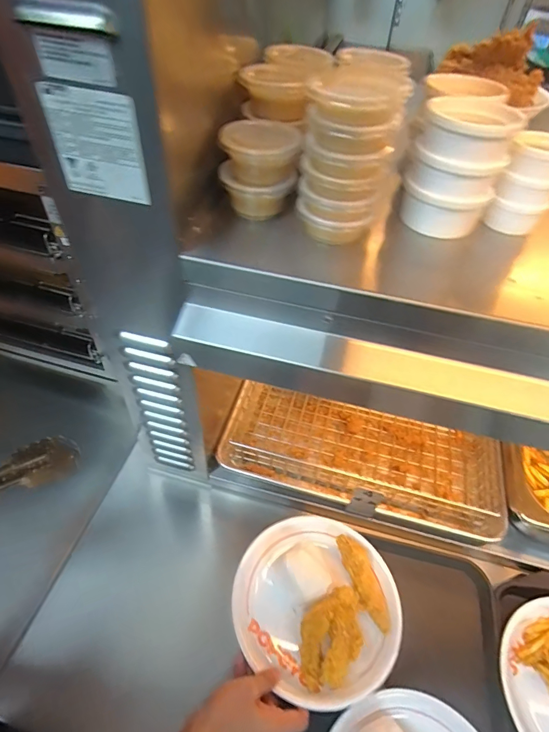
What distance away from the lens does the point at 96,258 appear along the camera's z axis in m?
0.68

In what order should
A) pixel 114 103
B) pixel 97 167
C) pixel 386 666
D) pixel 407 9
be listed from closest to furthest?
pixel 114 103
pixel 97 167
pixel 386 666
pixel 407 9

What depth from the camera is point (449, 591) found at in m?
0.60

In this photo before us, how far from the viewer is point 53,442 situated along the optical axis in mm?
327

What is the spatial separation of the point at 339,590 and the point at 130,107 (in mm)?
589

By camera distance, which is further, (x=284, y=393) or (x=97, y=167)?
(x=284, y=393)

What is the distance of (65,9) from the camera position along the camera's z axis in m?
0.26

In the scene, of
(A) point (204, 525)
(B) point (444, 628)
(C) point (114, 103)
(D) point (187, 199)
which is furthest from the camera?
(A) point (204, 525)

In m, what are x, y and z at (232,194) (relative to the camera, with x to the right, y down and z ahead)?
(-0.040, -0.164, 0.393)

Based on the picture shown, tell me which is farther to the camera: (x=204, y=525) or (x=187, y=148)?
(x=204, y=525)

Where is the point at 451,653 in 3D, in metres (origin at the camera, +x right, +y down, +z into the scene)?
(0.241, 0.391, 0.562)

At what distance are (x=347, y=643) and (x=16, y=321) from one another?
0.76m

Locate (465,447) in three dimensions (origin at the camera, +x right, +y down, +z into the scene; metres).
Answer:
(0.332, 0.142, 0.717)

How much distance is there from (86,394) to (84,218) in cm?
38.9

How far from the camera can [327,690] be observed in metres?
0.49

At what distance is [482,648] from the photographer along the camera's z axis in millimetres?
556

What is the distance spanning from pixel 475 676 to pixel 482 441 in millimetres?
339

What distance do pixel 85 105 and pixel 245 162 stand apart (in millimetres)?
130

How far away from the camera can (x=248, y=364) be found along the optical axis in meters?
0.39

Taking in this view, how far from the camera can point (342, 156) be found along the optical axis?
341 millimetres

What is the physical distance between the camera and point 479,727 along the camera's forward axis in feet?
1.67

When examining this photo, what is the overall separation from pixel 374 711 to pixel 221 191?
61.5cm

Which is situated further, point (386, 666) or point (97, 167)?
point (386, 666)
